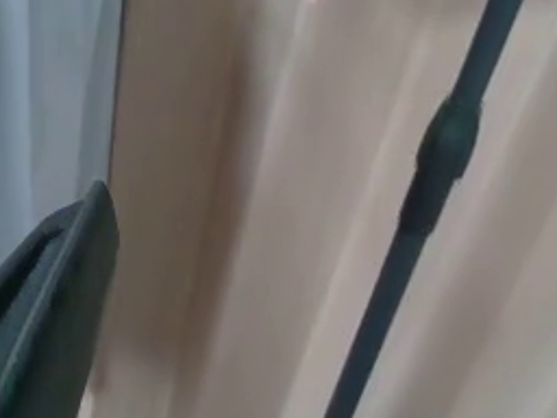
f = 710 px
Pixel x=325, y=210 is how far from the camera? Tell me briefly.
Looks like 30.6 inches.
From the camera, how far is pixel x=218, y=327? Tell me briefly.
Maybe 35.5 inches.
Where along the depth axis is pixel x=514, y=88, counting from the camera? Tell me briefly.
The depth is 25.9 inches.
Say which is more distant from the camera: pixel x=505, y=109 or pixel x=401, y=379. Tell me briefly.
The farther one is pixel x=401, y=379.
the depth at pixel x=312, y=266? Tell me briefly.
Approximately 32.0 inches.
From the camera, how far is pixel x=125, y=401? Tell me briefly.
It's 40.1 inches away.
